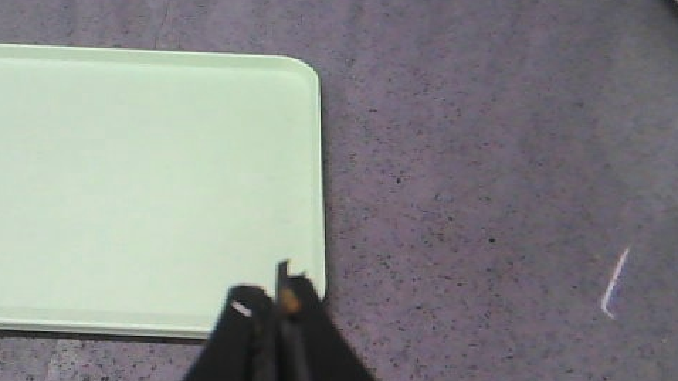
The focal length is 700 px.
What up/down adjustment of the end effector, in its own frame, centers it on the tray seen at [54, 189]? You'd move 4 in down.
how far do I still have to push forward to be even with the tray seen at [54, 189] About 12 in, forward only.
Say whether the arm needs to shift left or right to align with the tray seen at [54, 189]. I'd say left.
